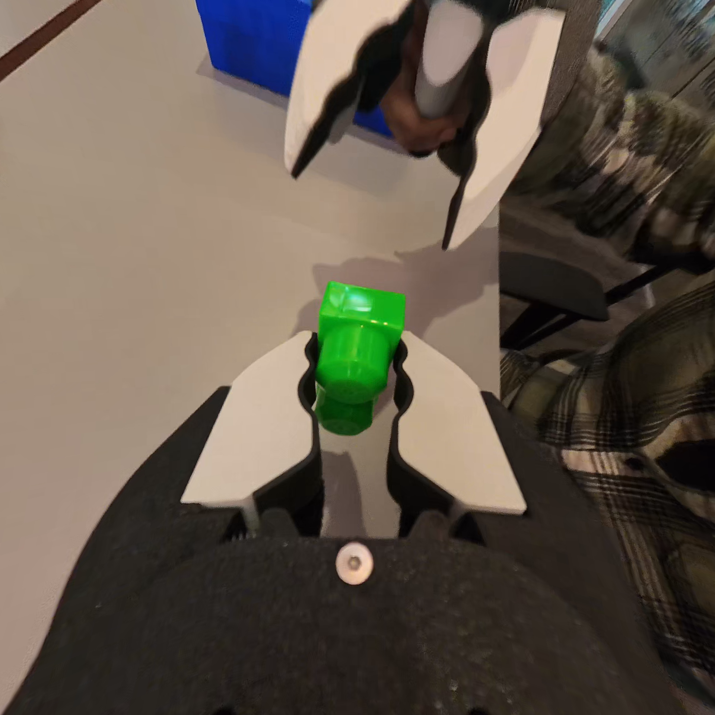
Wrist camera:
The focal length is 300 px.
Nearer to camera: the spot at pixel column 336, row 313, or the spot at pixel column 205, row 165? the spot at pixel column 336, row 313
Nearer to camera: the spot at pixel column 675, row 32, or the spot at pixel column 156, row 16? the spot at pixel column 156, row 16
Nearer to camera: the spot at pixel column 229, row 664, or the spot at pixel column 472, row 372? the spot at pixel column 229, row 664
